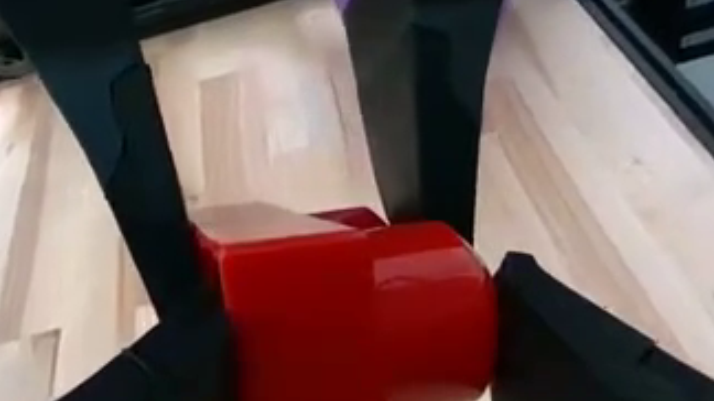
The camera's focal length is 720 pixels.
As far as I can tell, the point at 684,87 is 43 centimetres from the camera.
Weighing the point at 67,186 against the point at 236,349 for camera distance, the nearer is the point at 236,349.
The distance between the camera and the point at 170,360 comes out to 7 centimetres.
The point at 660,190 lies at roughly 38 centimetres from the camera.
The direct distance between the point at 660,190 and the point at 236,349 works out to 34 centimetres.
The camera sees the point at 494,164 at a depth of 41 centimetres.
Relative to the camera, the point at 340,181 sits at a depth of 43 centimetres.
